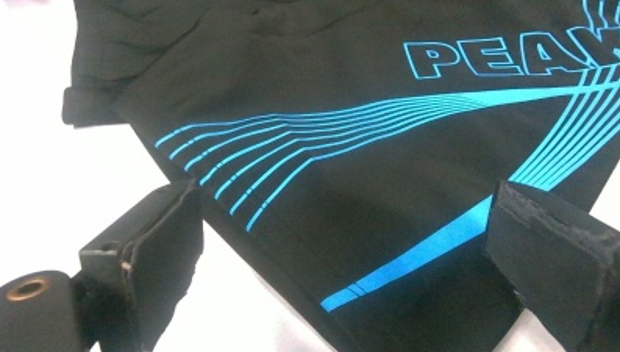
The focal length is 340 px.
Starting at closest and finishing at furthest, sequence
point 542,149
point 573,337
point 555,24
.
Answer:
1. point 573,337
2. point 542,149
3. point 555,24

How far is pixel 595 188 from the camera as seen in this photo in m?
0.15

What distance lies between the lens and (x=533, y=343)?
11.7 cm

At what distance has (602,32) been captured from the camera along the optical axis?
20.5 centimetres

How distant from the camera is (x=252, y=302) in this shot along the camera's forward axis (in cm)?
13.2

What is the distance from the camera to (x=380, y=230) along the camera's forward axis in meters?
0.14

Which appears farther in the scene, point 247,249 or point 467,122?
point 467,122

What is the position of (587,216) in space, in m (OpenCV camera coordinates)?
(0.059, 0.009, 0.071)

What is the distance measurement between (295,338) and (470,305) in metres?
0.06

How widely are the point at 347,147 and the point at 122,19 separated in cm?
20.5

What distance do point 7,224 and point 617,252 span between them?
225 millimetres

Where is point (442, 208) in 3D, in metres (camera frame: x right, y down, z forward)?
(0.057, 0.014, 0.145)

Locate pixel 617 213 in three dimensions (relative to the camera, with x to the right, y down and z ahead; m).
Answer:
(0.130, 0.016, 0.143)

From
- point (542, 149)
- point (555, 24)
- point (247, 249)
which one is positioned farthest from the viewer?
point (555, 24)

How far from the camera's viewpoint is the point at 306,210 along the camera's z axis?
144mm

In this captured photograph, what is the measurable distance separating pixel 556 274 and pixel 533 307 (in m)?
0.01

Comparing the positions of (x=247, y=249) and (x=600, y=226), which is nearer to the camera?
(x=600, y=226)

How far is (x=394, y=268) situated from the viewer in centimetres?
12.9

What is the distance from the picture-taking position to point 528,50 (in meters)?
0.20

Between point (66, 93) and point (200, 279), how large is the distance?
0.17m

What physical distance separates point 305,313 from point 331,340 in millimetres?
13

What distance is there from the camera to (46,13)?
11.38 inches

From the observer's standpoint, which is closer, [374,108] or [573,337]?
[573,337]
